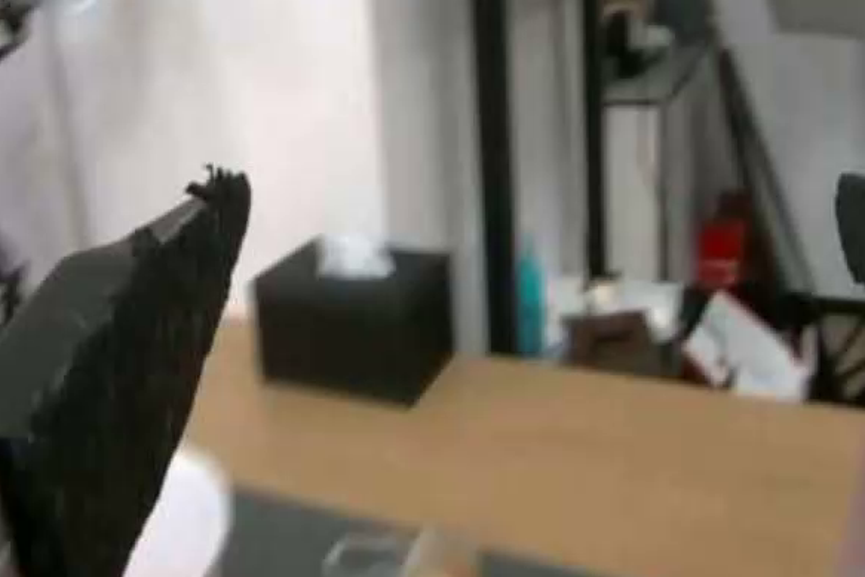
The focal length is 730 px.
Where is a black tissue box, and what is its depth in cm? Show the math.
Position in the image: (350, 335)
Opposite edges: (258, 314), (451, 331)
Size in the image = √((451 − 258)² + (331 − 314)²) = 194 px
True size ≈ 21.4 cm
Depth = focal length × true size ÷ size in the image = 730 × 21.4 ÷ 194 = 80.5 cm
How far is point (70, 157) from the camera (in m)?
1.023
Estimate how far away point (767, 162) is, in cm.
269.8
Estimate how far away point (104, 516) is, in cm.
8.2
